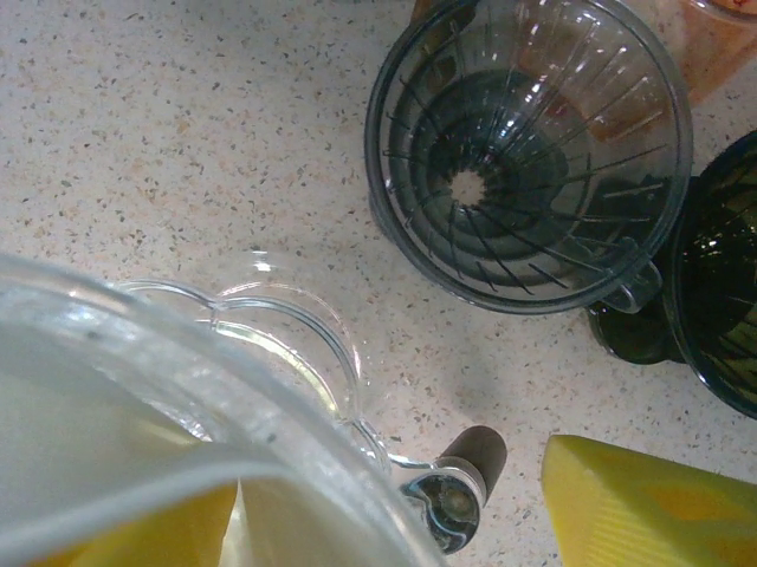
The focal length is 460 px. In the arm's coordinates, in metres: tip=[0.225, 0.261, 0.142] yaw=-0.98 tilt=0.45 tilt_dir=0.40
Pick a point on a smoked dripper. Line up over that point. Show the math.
Smoked dripper: pixel (526, 154)
Where the gripper would land: (361, 355)
Error right in the image ≈ 0.071 m
Error up in the image ≈ 0.090 m
Image right, in the arm's axes = (cos(yaw), sin(yaw)) = (cos(-0.98), sin(-0.98)) = (0.557, -0.830)
Image up, in the arm's axes = (-sin(yaw), cos(yaw)) = (0.830, 0.557)
Move = error right * image right + error up * image up = 0.071 * (0.557, -0.830) + 0.090 * (0.830, 0.557) = (0.114, -0.009) m
New position = tip + move = (0.225, 0.261) + (0.114, -0.009) = (0.339, 0.252) m
Length of the move = sqrt(0.114^2 + (-0.009)^2) = 0.114 m
Lined up before moving (within 0.02 m)? 0.114 >= 0.02, so no
